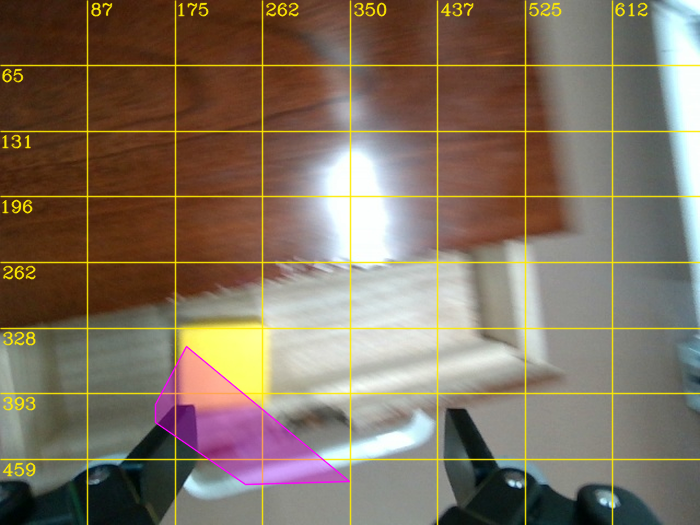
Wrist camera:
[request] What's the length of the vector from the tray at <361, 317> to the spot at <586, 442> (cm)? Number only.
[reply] 36.7
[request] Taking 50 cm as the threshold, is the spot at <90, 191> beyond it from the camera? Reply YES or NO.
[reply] NO.
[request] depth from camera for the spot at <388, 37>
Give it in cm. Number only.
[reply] 23.3
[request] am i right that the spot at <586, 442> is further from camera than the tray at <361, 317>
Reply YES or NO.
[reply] YES.
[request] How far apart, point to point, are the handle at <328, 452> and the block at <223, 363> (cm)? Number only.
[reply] 9.2
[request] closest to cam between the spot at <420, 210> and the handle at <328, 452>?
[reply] spot at <420, 210>
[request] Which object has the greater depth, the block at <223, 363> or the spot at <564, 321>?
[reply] spot at <564, 321>
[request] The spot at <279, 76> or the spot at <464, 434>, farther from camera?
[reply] spot at <279, 76>
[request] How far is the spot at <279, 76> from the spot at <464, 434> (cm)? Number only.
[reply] 19.1
